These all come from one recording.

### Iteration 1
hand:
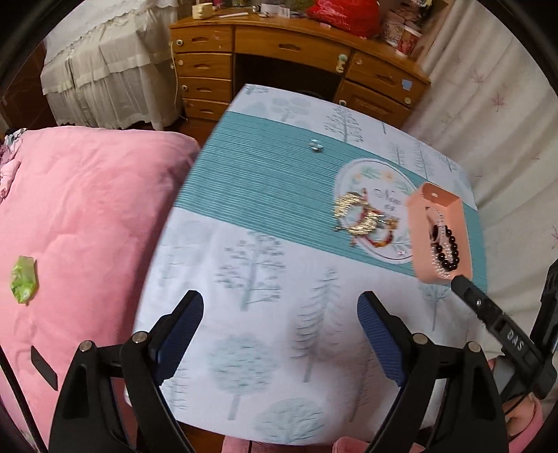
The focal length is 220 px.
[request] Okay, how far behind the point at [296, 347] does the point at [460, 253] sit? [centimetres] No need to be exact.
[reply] My estimate is 6cm.

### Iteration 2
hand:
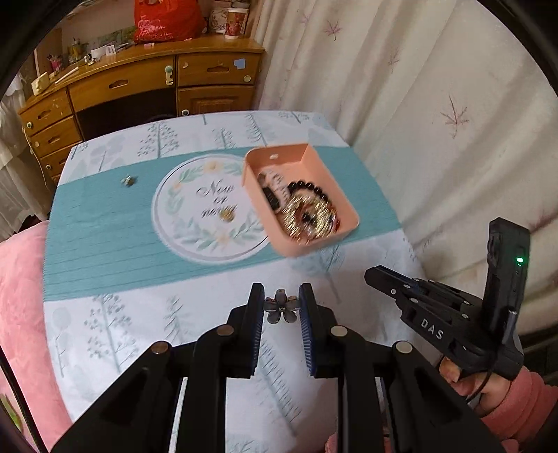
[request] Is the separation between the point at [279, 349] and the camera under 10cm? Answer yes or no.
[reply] No
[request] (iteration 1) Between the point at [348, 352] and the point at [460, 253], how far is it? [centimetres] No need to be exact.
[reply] I'd say 29cm.
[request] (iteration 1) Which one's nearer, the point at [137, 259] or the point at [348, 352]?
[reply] The point at [348, 352] is nearer.
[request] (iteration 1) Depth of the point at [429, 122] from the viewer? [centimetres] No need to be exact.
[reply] The point at [429, 122] sits about 59cm away.
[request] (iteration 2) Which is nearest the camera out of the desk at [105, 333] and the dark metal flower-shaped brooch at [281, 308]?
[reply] The dark metal flower-shaped brooch, by the look of it.
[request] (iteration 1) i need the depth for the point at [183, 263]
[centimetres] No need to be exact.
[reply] Depth: 27cm.
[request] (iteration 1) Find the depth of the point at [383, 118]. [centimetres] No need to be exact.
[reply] I'd say 81cm.
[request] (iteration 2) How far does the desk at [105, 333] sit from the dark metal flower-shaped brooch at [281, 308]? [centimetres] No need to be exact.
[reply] Somewhere around 25cm.
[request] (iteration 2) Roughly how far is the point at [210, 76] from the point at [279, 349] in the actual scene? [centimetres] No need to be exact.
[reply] Straight line: 93cm.
